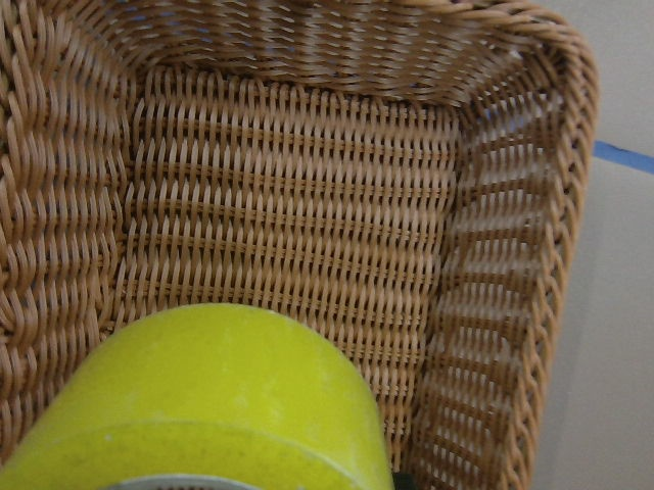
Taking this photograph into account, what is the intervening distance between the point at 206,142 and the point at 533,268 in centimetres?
17.0

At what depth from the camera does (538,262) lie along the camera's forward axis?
0.217 metres

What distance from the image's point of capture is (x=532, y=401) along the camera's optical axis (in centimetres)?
21.6

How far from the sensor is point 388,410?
26.4cm

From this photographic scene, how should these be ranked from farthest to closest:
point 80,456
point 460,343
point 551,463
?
point 551,463 → point 460,343 → point 80,456

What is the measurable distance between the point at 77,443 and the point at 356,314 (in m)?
0.185

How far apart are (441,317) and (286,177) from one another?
0.374 feet

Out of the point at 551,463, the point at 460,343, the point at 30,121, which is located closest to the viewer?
the point at 30,121

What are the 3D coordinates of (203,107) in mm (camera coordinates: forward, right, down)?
(239, -62, -71)

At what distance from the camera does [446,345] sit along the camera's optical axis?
256 mm

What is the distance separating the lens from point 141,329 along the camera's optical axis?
117 millimetres

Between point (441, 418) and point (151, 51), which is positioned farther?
point (441, 418)

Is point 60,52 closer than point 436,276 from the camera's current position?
Yes

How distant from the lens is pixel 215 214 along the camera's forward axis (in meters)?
0.243

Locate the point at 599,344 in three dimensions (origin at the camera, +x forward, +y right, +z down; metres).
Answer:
(0.296, 0.169, 0.060)

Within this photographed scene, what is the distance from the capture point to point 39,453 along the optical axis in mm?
85

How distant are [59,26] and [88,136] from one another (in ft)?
0.151

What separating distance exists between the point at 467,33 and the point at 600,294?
0.600 ft

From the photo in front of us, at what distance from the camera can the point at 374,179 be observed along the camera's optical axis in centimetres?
25.7

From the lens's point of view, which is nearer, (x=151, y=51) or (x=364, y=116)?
(x=151, y=51)

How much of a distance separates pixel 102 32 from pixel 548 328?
0.239 meters

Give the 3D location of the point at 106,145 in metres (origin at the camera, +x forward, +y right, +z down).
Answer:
(0.223, -0.104, -0.048)

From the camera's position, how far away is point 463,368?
245 mm
